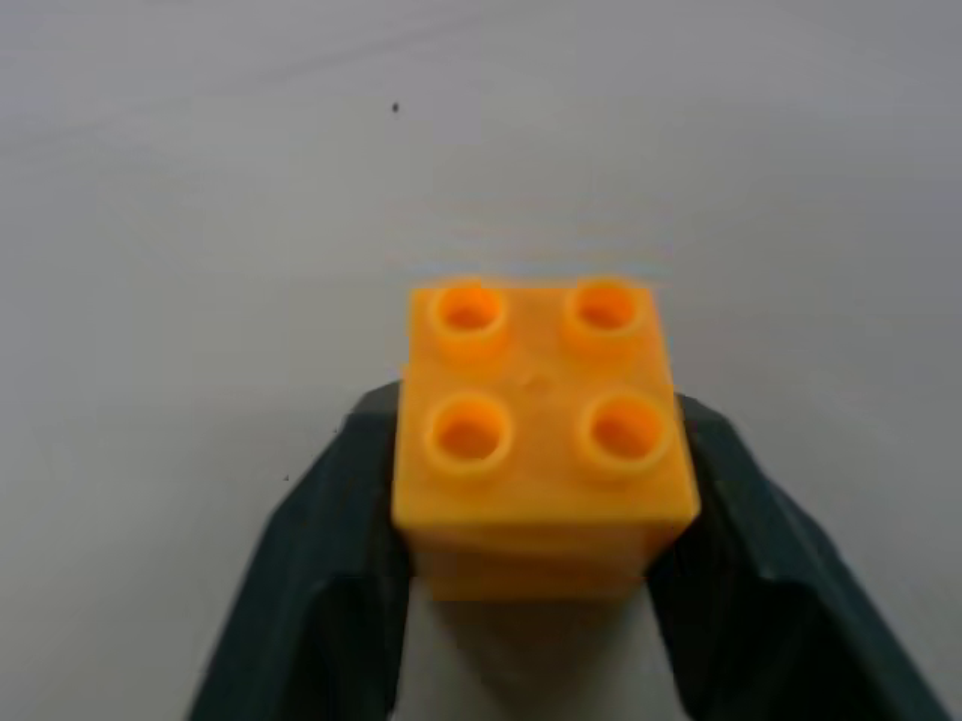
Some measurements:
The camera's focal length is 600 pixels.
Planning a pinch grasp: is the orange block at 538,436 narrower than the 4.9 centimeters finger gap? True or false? true
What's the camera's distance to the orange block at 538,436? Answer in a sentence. The camera sees the orange block at 538,436 at a depth of 6.8 centimeters.
